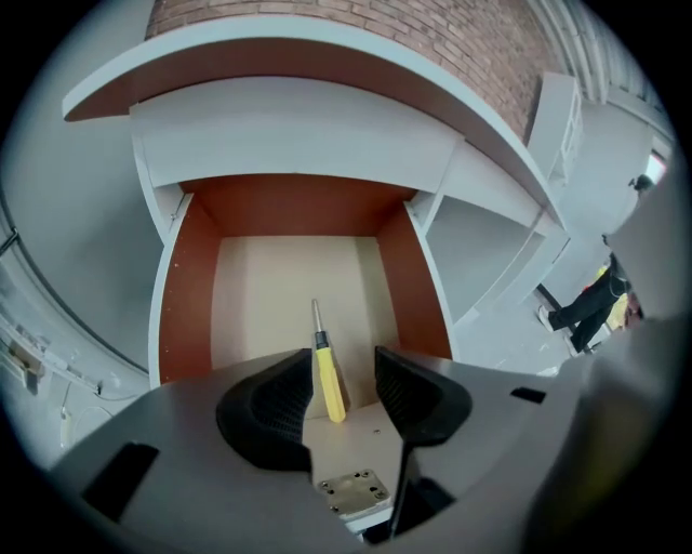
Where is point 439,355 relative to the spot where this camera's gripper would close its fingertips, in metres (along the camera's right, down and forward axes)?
(0.100, 0.040, 0.051)

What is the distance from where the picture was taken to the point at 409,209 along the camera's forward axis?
209 millimetres

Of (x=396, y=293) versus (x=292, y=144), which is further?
(x=396, y=293)

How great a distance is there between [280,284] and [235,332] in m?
0.090

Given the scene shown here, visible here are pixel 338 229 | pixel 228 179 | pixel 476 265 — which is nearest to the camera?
pixel 228 179

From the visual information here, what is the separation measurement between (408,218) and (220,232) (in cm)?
27.8

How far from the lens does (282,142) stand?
0.335 feet

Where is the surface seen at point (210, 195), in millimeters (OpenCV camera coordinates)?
(-160, -94, 150)

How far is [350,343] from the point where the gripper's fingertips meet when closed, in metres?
0.116

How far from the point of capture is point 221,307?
0.187 metres

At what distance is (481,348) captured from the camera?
731mm

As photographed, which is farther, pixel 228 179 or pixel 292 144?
pixel 228 179

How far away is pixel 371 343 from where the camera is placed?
224 millimetres

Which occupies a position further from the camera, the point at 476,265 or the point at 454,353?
the point at 476,265

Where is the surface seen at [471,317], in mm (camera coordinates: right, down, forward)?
(756, 260, 815)

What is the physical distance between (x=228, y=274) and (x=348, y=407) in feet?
0.816

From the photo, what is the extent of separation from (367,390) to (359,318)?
0.337 ft

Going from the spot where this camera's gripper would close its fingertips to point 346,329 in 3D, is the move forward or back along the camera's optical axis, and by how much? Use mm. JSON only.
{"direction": "forward", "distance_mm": 113}

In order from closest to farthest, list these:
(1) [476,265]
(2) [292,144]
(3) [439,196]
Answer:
(2) [292,144] → (3) [439,196] → (1) [476,265]

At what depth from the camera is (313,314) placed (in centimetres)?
21.9

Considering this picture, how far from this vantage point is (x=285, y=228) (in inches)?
9.48

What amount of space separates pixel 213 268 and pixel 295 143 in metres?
0.198

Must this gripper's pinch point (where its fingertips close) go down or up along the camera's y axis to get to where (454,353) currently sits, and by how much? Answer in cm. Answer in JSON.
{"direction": "down", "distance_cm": 3.2}

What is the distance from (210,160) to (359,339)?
10.18 inches

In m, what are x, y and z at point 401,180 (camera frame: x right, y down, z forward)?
(0.059, -0.098, 0.152)

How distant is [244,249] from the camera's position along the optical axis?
0.741 ft

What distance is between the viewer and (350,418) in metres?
0.160
